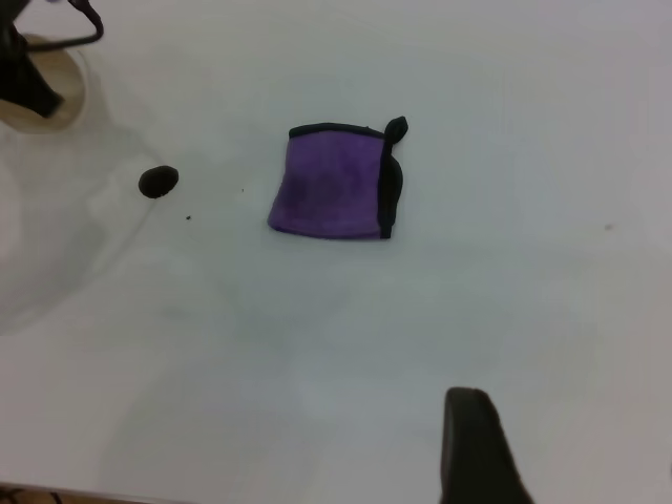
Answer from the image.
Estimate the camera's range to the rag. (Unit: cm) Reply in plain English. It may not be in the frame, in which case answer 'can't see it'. The camera is 58.8 centimetres from the rag.
